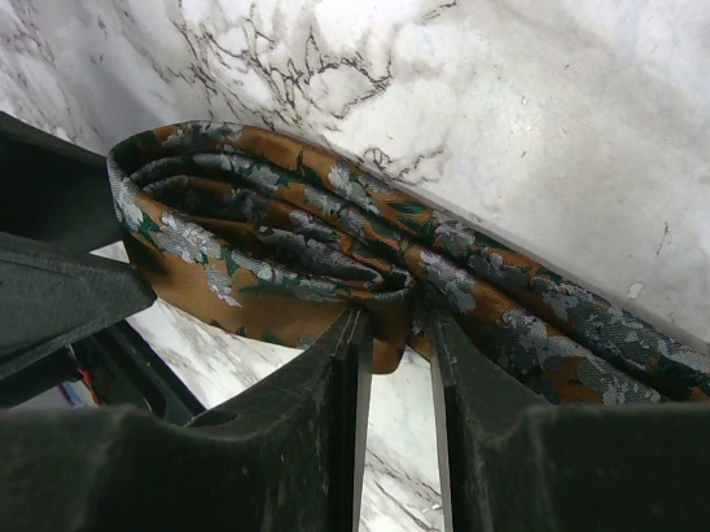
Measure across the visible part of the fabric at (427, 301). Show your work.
Physical size: about 15.7 cm
Endpoints: (109, 172), (667, 399)
Size in the image = sqrt((667 - 109)^2 + (399 - 172)^2) = 602 px
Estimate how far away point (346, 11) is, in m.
0.135
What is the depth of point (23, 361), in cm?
13.9
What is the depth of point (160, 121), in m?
0.204
